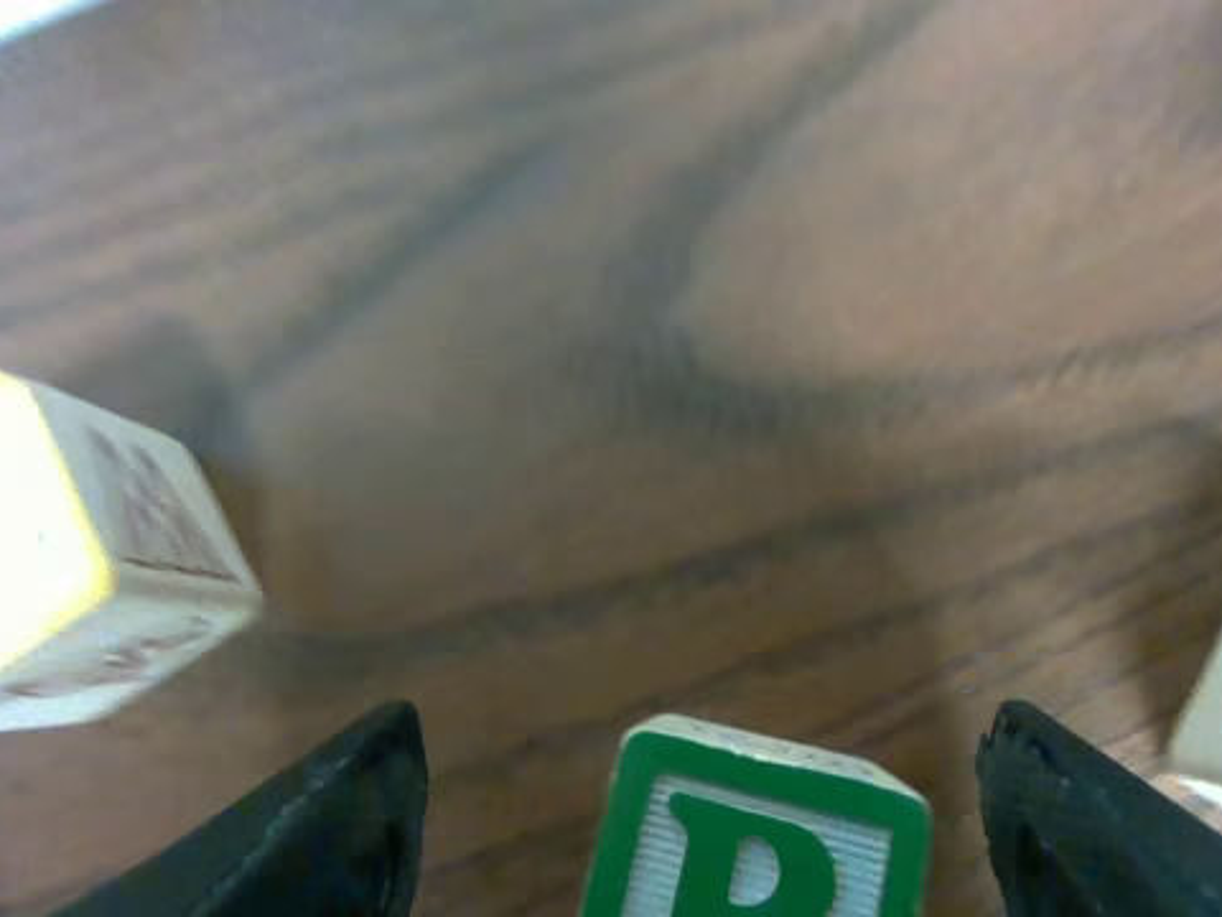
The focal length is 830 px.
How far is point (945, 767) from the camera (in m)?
0.10
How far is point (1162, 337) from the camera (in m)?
0.12
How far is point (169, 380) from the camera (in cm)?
12.4
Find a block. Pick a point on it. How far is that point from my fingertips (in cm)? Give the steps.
Where the fingertips would meet: pixel (688, 751), depth ≈ 9.5 cm
Block: pixel (759, 826), depth ≈ 7.6 cm
Forward = object depth − fingertip depth = 7.6 − 9.5 = -1.9 cm
Right of the fingertips ≈ 0.7 cm
Down from the fingertips ≈ 0.0 cm
Straight-line distance = √(forward² + right² + down²) = √((-1.9)² + 0.7² + 0.0²) = 2.0 cm
